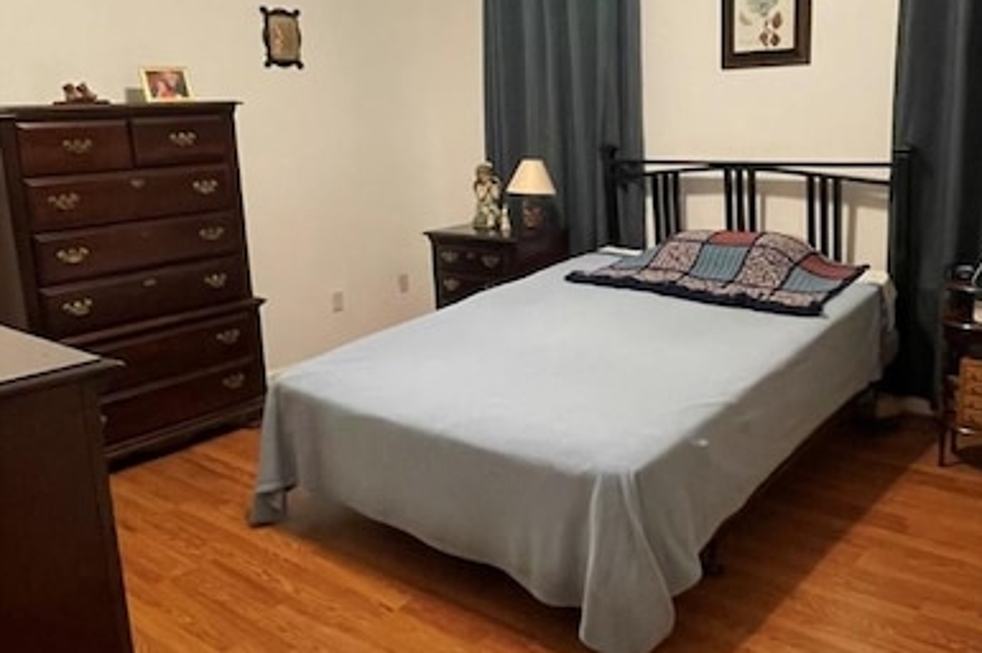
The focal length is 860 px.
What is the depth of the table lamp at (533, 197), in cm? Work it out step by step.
Opposite edges: (531, 157), (530, 237)
True size ≈ 39.0 cm
Size in pixels = √((531 − 530)² + (237 − 157)²) = 80 px
Depth = focal length × true size / size in pixels = 860 × 39.0 / 80 = 419.2 cm
